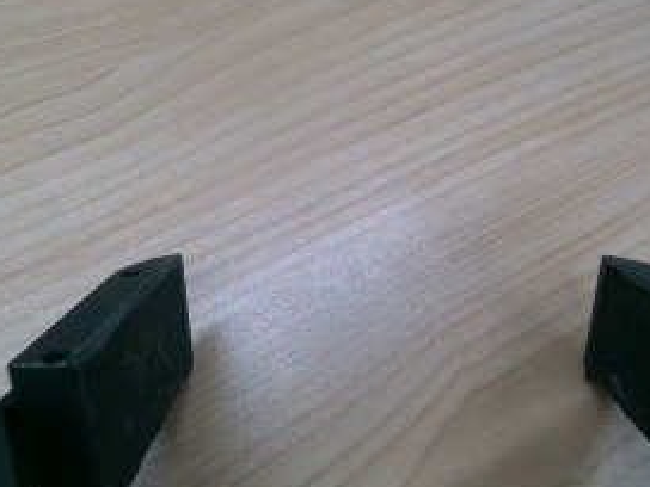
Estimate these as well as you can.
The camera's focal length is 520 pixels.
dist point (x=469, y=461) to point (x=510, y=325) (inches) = 1
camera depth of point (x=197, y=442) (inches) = 4
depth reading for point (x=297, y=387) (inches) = 4
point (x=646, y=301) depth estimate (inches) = 3
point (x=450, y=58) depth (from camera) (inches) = 6
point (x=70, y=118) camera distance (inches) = 5
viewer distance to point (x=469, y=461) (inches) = 4
